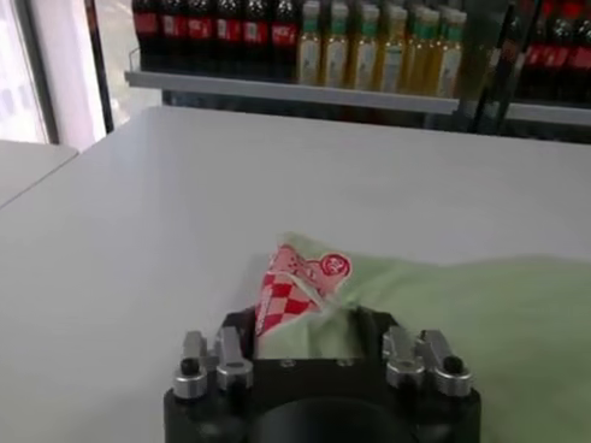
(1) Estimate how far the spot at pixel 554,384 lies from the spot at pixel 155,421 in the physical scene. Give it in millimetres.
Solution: 208 millimetres.
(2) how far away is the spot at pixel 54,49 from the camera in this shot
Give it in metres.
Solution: 1.64 metres.
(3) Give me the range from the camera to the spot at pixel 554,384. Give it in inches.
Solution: 8 inches.
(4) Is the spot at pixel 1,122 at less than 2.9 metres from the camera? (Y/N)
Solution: Y.
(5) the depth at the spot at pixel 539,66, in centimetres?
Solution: 101 centimetres.
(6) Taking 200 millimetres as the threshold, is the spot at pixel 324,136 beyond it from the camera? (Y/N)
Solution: Y.
